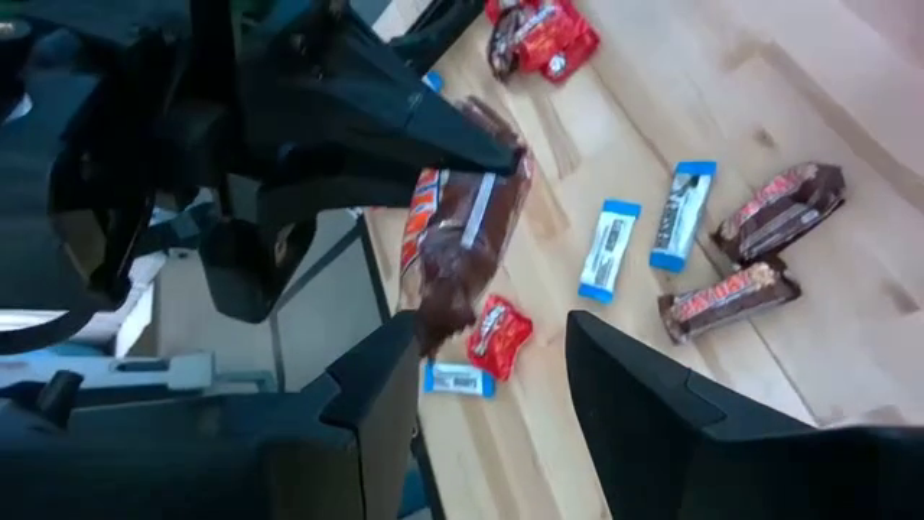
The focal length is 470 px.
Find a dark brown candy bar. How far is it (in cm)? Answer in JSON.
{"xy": [758, 288], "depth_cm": 33.6}
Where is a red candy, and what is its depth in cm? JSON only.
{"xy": [501, 334], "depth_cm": 48.0}
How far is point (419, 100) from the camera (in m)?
0.145
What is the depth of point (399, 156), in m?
0.143
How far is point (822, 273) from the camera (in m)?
0.328
